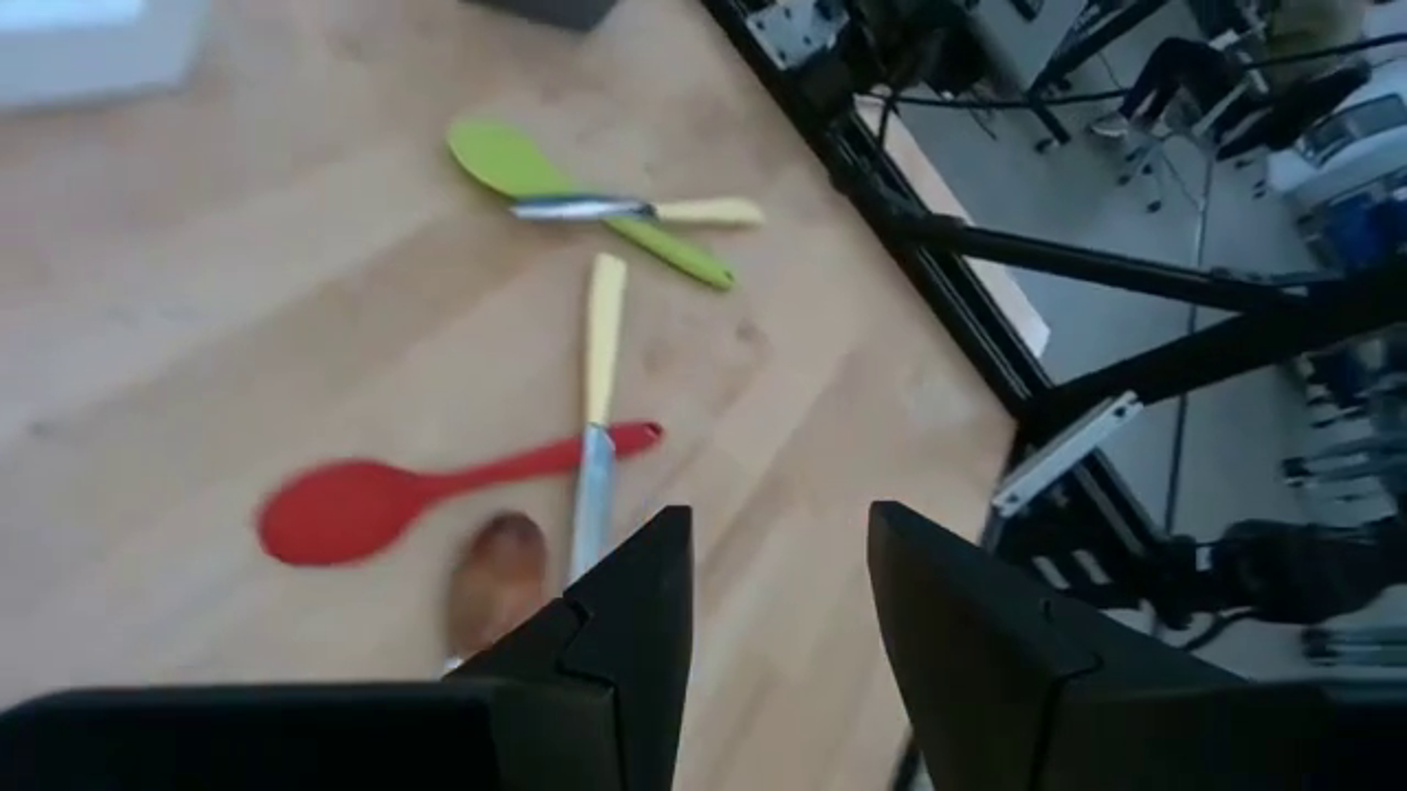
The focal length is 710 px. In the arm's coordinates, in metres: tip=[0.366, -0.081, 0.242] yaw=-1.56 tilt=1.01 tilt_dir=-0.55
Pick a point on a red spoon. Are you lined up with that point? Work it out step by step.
Red spoon: at (361, 506)
Going straight down, the gripper lands at: (334, 663)
Gap right in the picture: about -0.003 m
Gap up in the picture: about 0.063 m
Picture right, in the arm's axes = (cos(yaw), sin(yaw)) = (cos(-1.56), sin(-1.56)) = (0.011, -1.000)
Picture up, in the arm's axes = (-sin(yaw), cos(yaw)) = (1.000, 0.011)
Move = gap right * picture right + gap up * picture up = -0.003 * (0.011, -1.000) + 0.063 * (1.000, 0.011) = (0.063, 0.004) m
Target = tip + move = (0.366, -0.081) + (0.063, 0.004) = (0.429, -0.077) m
Distance to move = sqrt(0.063^2 + 0.004^2) = 0.063 m
Lined up (within 0.02 m)? 0.063 >= 0.02, so no
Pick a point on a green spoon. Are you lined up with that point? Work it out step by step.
Green spoon: at (528, 170)
Going straight down, the gripper lands at: (334, 663)
Gap right in the picture: about 0.042 m
Gap up in the picture: about 0.270 m
Picture right, in the arm's axes = (cos(yaw), sin(yaw)) = (cos(-1.56), sin(-1.56)) = (0.011, -1.000)
Picture up, in the arm's axes = (-sin(yaw), cos(yaw)) = (1.000, 0.011)
Move = gap right * picture right + gap up * picture up = 0.042 * (0.011, -1.000) + 0.270 * (1.000, 0.011) = (0.270, -0.039) m
Target = tip + move = (0.366, -0.081) + (0.270, -0.039) = (0.636, -0.120) m
Distance to move = sqrt(0.270^2 + (-0.039)^2) = 0.273 m
Lined up (within 0.02 m)? 0.273 >= 0.02, so no
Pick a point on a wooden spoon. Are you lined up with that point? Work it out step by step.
Wooden spoon: at (504, 576)
Going straight down, the gripper lands at: (334, 663)
Gap right in the picture: about 0.057 m
Gap up in the picture: about 0.038 m
Picture right, in the arm's axes = (cos(yaw), sin(yaw)) = (cos(-1.56), sin(-1.56)) = (0.011, -1.000)
Picture up, in the arm's axes = (-sin(yaw), cos(yaw)) = (1.000, 0.011)
Move = gap right * picture right + gap up * picture up = 0.057 * (0.011, -1.000) + 0.038 * (1.000, 0.011) = (0.039, -0.057) m
Target = tip + move = (0.366, -0.081) + (0.039, -0.057) = (0.405, -0.138) m
Distance to move = sqrt(0.039^2 + (-0.057)^2) = 0.069 m
Lined up (within 0.02 m)? 0.069 >= 0.02, so no
